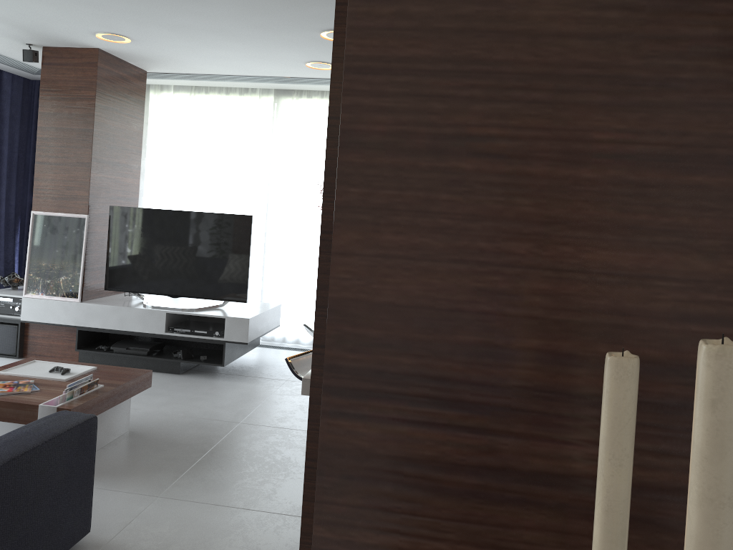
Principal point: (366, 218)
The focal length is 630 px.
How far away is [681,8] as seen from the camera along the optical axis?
460 mm

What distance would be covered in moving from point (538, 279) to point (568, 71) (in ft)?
0.51

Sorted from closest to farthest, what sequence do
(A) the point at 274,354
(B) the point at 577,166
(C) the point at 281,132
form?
(B) the point at 577,166 < (A) the point at 274,354 < (C) the point at 281,132

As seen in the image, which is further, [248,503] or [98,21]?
[98,21]

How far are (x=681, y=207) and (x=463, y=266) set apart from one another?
0.53 feet

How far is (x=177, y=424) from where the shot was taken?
386 centimetres

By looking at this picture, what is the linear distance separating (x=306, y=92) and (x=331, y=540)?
20.0 ft

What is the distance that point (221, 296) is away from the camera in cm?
508

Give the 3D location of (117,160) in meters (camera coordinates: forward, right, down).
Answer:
(5.48, -2.16, -0.50)

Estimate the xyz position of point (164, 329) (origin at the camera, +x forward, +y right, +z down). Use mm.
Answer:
(4936, -1579, 868)

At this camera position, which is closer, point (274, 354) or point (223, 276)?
point (223, 276)

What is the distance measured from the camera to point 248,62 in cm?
526

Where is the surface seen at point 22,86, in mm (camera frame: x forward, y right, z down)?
(6611, -3596, -1382)

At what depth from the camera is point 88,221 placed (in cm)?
511

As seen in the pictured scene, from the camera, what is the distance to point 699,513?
7.9 inches

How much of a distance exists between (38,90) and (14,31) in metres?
2.12

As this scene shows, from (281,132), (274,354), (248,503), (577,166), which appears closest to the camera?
(577,166)

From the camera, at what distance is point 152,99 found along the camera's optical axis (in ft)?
21.6

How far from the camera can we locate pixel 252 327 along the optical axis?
16.1 feet

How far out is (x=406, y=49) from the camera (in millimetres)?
489

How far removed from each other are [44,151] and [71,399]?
9.02ft

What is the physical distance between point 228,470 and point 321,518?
3.01 metres

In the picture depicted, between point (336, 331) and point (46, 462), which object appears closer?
point (336, 331)
